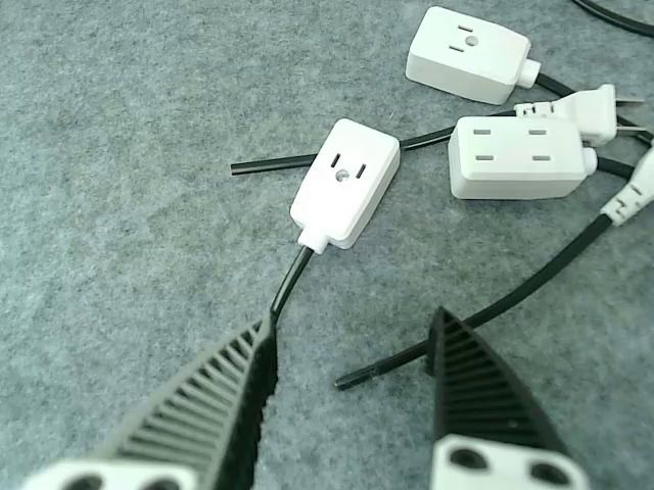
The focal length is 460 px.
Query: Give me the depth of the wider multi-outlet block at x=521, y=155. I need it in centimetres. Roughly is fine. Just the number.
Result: 18
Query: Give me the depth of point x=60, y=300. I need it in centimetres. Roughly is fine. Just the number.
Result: 21
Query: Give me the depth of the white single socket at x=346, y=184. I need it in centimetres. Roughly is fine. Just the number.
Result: 19
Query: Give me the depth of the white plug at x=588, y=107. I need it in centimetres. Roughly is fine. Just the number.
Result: 19
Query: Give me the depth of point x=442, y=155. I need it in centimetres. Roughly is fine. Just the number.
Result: 21
